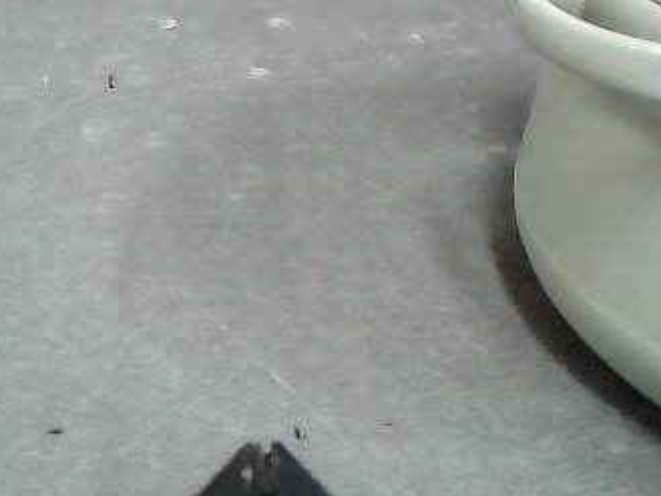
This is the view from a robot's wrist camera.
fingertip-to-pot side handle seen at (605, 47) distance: 0.134 m
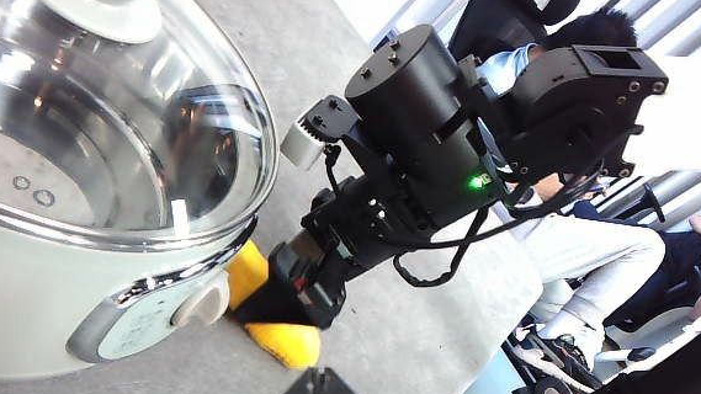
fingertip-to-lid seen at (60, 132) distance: 0.313 m
